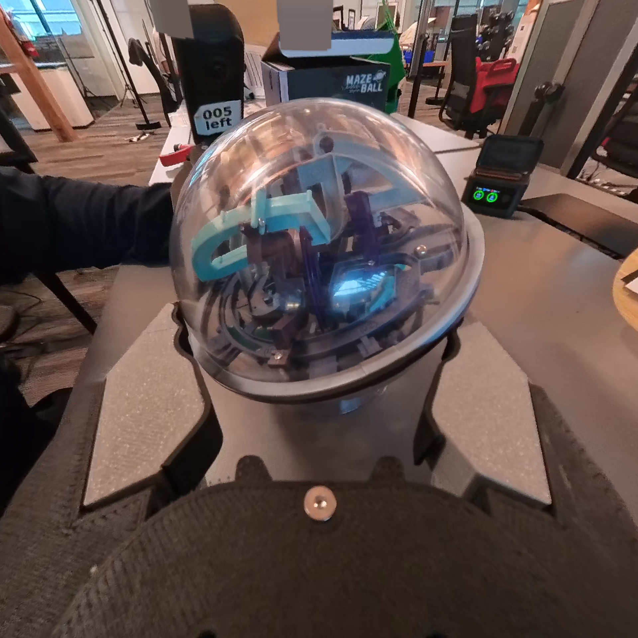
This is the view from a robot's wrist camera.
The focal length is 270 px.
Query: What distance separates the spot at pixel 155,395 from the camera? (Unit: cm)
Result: About 8 cm.
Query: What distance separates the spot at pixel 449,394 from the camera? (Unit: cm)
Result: About 8 cm.
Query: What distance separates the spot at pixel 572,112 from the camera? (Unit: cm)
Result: About 55 cm.
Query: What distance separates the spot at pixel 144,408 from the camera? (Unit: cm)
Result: About 7 cm.
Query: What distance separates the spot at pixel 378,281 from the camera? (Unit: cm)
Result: About 10 cm.
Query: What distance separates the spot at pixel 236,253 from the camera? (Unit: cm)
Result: About 11 cm.
